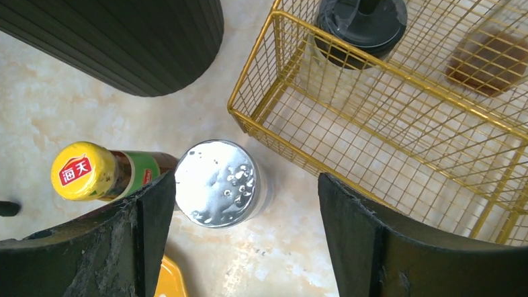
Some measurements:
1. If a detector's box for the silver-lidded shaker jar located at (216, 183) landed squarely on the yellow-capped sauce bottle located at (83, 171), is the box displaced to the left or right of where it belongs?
Left.
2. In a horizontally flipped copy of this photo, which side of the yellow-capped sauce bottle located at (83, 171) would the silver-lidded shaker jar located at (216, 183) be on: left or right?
Left.
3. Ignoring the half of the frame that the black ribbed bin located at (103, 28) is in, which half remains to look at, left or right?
Right.
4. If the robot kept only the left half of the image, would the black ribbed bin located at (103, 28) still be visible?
Yes.
